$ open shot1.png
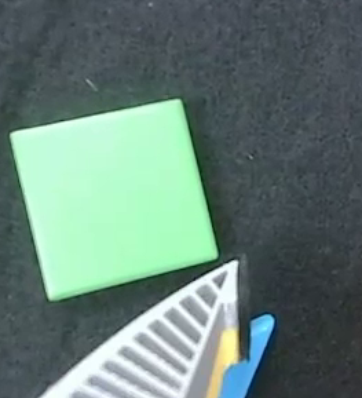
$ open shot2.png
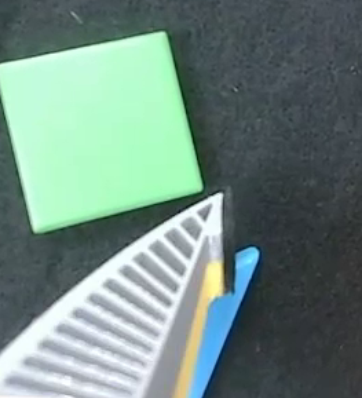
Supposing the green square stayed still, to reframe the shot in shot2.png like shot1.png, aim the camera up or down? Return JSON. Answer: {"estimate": "up"}
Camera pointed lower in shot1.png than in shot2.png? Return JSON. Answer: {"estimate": "no"}
